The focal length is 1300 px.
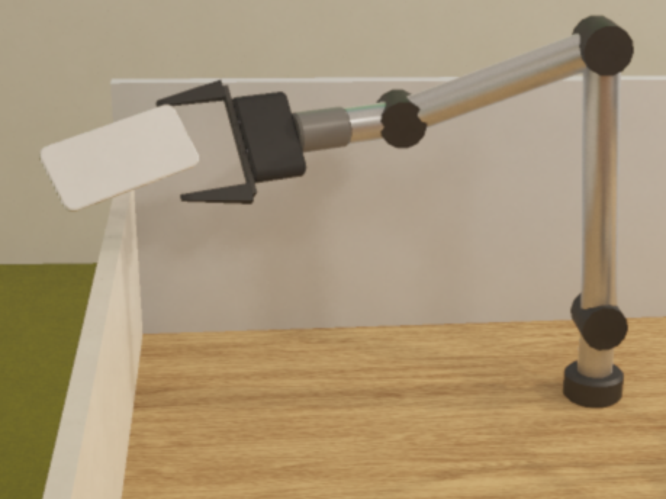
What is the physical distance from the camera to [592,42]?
136.9 centimetres

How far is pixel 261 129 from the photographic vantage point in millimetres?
1435

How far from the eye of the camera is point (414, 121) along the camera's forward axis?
1477 mm

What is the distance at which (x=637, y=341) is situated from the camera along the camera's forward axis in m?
1.70

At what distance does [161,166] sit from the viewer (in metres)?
1.40

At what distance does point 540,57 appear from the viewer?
55.57 inches

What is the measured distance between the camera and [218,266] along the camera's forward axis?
1700mm

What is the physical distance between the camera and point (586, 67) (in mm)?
1399

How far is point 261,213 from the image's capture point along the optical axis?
5.509ft
